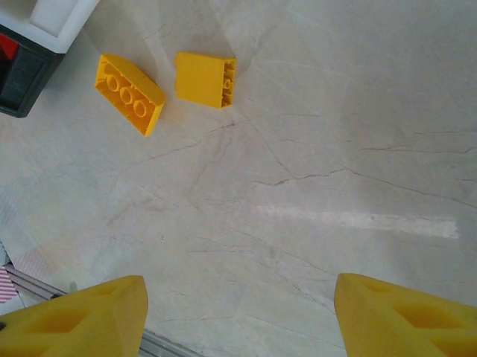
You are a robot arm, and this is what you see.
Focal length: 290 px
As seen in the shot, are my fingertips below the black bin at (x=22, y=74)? Yes
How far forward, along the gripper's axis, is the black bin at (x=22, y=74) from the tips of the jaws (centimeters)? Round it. 20 cm
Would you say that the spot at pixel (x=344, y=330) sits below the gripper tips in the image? Yes
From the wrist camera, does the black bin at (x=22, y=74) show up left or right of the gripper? Left
